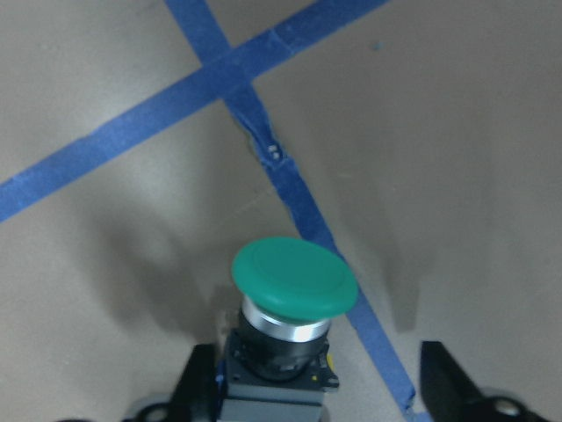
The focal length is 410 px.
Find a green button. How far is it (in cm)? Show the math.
Position in the image: (290, 276)
Edge pixels: (232, 264), (356, 293)
Apparent size = sqrt((356 - 232)^2 + (293 - 264)^2) = 127 px
True size ≈ 3.9 cm
Distance from the camera = focal length * true size / apparent size = 410 * 3.9 / 127 = 12.6 cm
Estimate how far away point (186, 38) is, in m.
0.119
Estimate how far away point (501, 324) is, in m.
0.165
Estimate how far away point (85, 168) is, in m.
0.129
